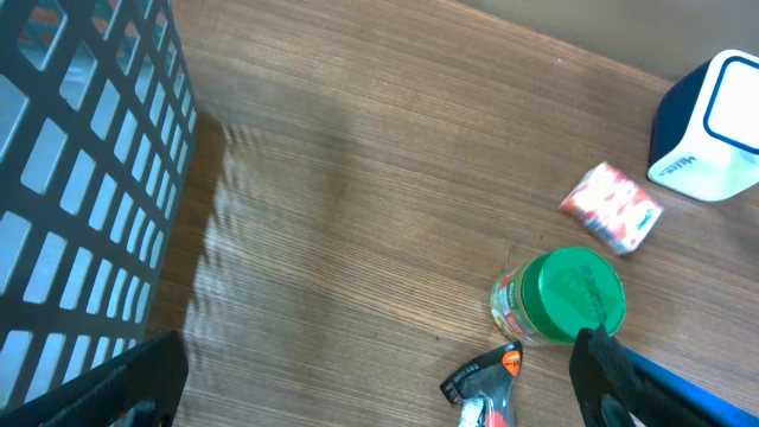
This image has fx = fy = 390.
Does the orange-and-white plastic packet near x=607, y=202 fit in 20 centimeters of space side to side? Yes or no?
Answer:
yes
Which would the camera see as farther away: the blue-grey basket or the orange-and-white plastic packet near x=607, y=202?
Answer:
orange-and-white plastic packet
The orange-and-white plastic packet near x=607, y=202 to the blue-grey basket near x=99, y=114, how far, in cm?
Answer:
39.4
